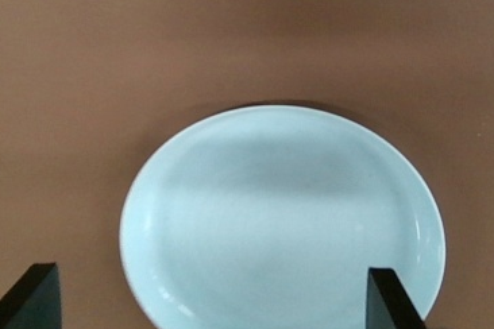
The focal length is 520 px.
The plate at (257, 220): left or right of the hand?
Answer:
right
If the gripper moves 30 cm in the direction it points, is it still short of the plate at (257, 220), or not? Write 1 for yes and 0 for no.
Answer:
0
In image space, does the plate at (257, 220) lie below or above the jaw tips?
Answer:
above
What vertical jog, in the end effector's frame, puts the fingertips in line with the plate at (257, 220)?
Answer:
down by 3.4 cm
